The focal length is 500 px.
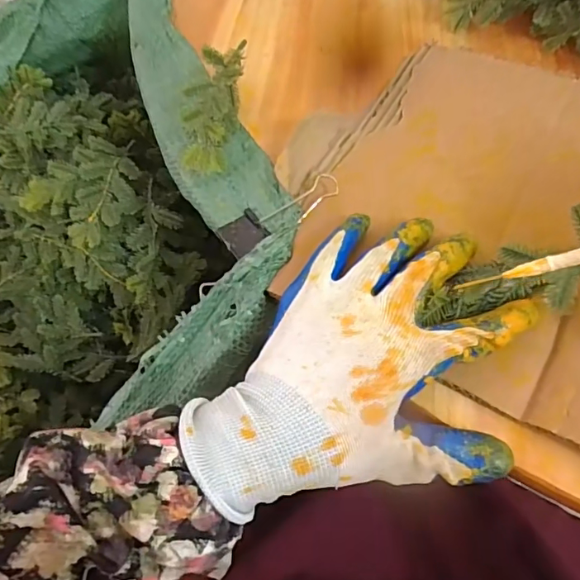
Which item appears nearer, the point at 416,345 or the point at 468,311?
the point at 416,345

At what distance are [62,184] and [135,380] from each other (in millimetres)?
252

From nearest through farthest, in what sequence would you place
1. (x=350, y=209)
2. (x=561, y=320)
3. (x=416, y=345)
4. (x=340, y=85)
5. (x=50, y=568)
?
1. (x=50, y=568)
2. (x=416, y=345)
3. (x=561, y=320)
4. (x=350, y=209)
5. (x=340, y=85)

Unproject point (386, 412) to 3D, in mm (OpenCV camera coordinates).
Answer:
(47, 60, 243)

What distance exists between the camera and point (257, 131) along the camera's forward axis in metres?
0.377

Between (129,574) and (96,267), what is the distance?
33.4cm

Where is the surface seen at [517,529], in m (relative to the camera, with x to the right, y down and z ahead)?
(0.204, 0.214, 0.445)

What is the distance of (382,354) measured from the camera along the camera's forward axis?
24.6 centimetres

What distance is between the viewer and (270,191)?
0.343 m

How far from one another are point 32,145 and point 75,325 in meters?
0.200

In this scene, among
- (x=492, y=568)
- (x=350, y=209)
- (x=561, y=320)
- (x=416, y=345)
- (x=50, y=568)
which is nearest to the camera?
(x=50, y=568)

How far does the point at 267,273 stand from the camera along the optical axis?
0.315 meters

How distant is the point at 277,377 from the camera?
25.5 cm

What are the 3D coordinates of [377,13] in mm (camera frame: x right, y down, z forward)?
(76, -241, 434)

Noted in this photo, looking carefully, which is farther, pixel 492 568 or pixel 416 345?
pixel 492 568

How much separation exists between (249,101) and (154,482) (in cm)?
29.1

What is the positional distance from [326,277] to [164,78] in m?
0.240

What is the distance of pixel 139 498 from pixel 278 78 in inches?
12.81

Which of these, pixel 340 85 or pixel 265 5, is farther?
pixel 265 5

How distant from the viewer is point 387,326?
0.257 metres

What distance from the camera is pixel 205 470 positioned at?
226 millimetres

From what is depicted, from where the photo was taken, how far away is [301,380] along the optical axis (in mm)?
249

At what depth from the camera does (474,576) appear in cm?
43.6
